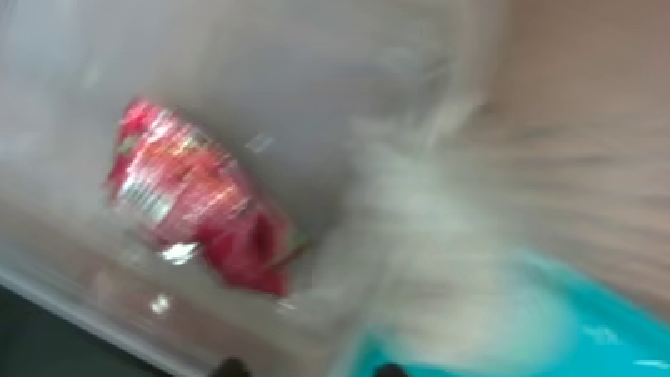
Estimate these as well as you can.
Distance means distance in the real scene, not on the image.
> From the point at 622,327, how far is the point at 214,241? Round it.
22 cm.
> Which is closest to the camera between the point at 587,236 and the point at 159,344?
The point at 587,236.
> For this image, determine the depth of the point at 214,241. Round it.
30 cm.
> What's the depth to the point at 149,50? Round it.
33 cm.
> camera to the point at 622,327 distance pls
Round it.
28 cm.
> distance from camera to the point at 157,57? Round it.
33 cm.
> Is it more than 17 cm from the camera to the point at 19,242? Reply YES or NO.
YES.
